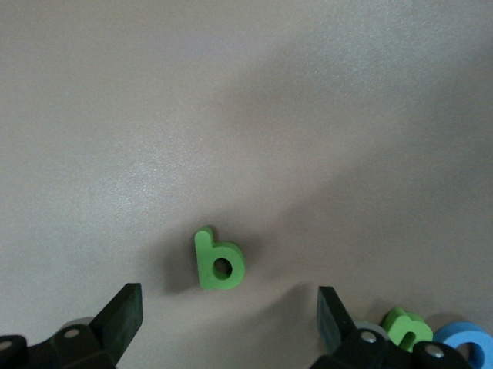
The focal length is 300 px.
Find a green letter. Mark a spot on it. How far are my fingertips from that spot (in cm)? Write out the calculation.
Where the fingertips would meet: pixel (230, 300), depth ≈ 16.4 cm
Green letter: pixel (209, 250), depth ≈ 15.3 cm
Forward = object depth − fingertip depth = 15.3 − 16.4 = -1.1 cm
Right of the fingertips ≈ -1.0 cm
Down from the fingertips ≈ -3.0 cm
Distance = √(forward² + right² + down²) = √((-1.1)² + (-1.0)² + (-3.0)²) = 3.3 cm
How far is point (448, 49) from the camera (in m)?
0.141
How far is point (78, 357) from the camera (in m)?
0.094
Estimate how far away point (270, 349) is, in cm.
17.0
